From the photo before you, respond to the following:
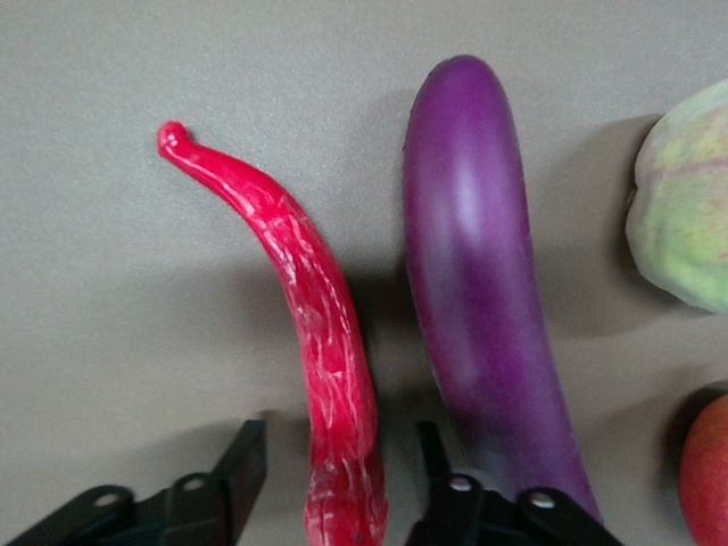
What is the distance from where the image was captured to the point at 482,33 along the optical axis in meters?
0.155

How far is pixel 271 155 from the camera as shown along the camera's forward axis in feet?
0.498

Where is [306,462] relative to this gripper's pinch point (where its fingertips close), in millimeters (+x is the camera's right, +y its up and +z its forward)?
(-13, -8, 3)

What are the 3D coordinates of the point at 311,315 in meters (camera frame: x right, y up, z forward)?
(-0.017, -0.012, 0.136)

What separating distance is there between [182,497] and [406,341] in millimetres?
89

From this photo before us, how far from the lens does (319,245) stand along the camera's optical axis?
0.142 metres

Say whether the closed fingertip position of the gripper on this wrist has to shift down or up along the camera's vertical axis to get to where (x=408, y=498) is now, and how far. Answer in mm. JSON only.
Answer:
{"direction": "down", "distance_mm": 25}

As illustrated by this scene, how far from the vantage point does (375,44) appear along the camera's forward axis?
0.151 m

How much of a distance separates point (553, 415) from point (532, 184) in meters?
0.083

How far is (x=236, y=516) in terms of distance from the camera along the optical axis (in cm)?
12.4

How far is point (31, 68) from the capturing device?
0.140 meters

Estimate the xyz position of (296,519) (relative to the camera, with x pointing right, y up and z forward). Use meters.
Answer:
(-0.028, -0.093, 0.169)

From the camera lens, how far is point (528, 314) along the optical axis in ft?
0.429

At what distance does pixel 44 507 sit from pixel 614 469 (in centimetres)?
22.2

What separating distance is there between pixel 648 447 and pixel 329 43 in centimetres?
20.3

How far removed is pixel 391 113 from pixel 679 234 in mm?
101

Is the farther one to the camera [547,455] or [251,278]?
[251,278]

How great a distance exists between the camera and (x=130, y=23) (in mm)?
142

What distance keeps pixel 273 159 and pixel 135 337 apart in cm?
7.9

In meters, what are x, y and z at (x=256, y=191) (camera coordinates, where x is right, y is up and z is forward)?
(-0.035, 0.027, 0.140)

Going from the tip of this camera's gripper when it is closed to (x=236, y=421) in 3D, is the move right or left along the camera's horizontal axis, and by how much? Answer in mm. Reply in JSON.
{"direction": "left", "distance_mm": 38}

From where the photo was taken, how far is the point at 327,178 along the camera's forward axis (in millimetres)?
155

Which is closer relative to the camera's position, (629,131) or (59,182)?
(59,182)

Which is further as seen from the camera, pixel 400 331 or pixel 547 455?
pixel 400 331

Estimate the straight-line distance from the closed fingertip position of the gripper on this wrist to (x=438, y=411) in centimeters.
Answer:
4.0
